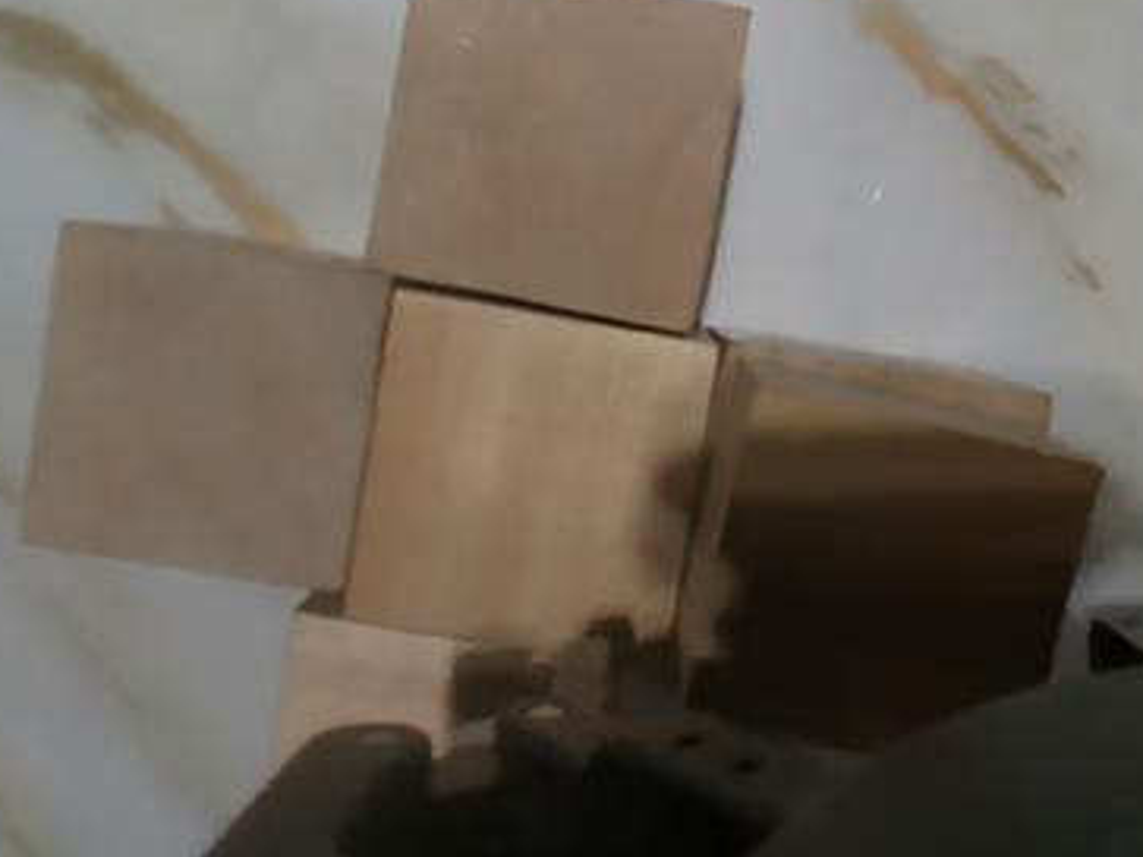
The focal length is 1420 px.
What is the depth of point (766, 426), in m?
0.192
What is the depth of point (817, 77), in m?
0.303
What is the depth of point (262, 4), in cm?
30.4
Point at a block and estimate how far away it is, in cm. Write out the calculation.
Position in the image: (571, 77)
Endpoints: (393, 106), (727, 172)
Size in the image = sqrt((727 - 393)**2 + (172 - 106)**2) = 340 px
Physical size ~ 5.8 cm
Depth = focal length * physical size / size in the image = 1420 * 5.8 / 340 = 24.2 cm
